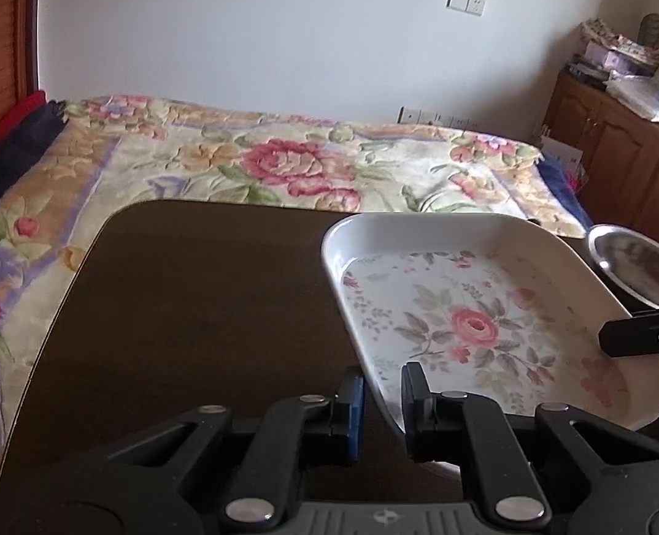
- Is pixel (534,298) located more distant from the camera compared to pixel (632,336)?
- Yes
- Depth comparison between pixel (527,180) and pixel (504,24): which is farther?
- Pixel (504,24)
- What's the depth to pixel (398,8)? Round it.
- 173 centimetres
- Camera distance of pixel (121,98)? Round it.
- 113 centimetres
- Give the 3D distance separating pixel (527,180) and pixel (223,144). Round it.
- 83 centimetres
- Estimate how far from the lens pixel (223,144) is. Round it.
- 108 centimetres
